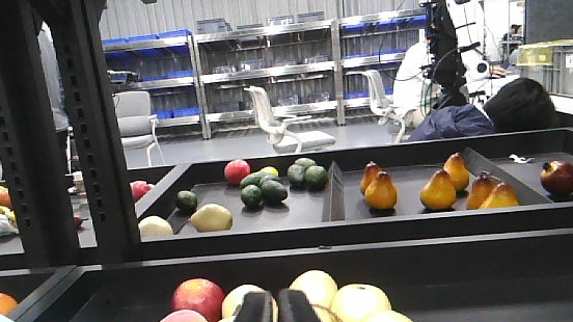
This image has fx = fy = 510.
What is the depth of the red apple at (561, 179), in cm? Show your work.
Actual size ≈ 7.5 cm
Edge pixels: (561, 160), (561, 194)
Apparent size = 194 - 160 = 34 px
Depth = focal length · actual size / apparent size = 510 · 7.5 / 34 = 112.5 cm
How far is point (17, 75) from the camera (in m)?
0.834
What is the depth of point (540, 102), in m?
1.642
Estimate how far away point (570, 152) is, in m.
1.495
